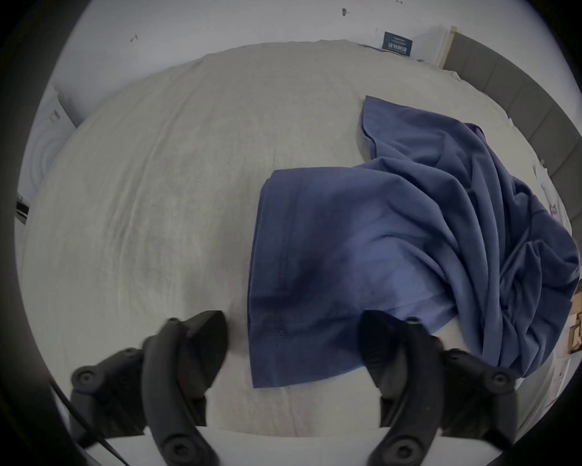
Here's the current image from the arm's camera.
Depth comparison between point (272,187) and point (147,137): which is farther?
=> Point (147,137)
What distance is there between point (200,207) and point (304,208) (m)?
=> Approximately 0.081 m
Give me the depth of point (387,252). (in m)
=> Approximately 0.138 m
